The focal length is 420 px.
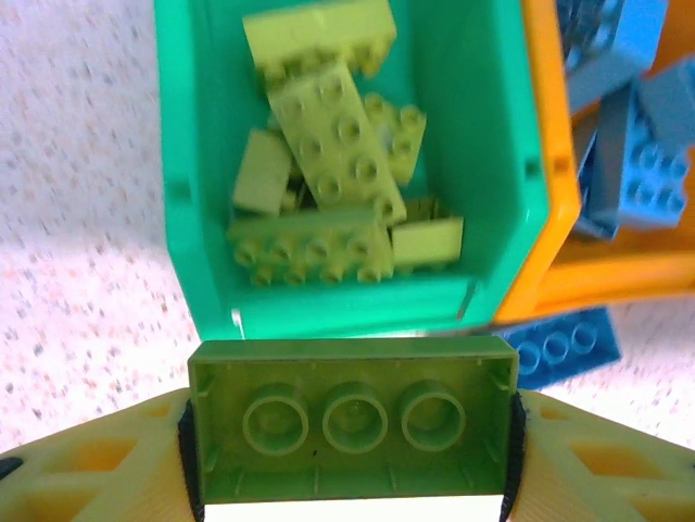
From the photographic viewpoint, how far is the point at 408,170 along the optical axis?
6.77 inches

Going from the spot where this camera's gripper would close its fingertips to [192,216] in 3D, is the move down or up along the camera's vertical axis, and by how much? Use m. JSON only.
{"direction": "up", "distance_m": 0.047}

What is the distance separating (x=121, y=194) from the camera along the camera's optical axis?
0.191 meters

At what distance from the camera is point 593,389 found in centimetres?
22.5

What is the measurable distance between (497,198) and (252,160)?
0.309 feet

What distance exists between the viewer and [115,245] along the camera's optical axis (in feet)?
0.619

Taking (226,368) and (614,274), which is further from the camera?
(614,274)

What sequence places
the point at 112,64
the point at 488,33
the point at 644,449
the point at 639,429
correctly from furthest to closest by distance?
the point at 639,429 → the point at 112,64 → the point at 488,33 → the point at 644,449

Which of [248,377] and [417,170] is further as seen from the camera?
[417,170]

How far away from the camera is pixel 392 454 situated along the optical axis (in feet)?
0.271

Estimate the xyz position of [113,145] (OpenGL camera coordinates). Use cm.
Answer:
(-10.7, 5.3, -19.1)

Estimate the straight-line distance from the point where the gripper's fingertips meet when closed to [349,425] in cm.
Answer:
1.2

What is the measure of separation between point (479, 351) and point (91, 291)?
0.572 ft

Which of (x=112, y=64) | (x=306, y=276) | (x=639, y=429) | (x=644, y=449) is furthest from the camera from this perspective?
(x=639, y=429)

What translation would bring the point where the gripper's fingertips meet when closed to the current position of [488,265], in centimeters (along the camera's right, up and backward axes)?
(5.2, 3.2, -6.6)

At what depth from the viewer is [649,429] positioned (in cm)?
23.0

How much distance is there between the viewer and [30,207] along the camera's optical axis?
0.184 metres

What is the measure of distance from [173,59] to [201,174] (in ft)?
0.110

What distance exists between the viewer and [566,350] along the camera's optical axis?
0.656 feet

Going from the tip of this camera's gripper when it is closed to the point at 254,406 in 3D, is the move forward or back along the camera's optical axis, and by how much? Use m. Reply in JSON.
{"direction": "back", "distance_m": 0.017}

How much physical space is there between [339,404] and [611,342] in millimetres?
184

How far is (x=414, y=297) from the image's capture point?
0.547 ft

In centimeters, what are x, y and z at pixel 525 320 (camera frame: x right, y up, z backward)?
(8.3, -2.8, -19.8)

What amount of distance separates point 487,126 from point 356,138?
4.7 cm

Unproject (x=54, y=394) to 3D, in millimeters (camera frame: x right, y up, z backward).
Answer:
(-126, -58, -180)

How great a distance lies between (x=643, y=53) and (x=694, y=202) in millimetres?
83
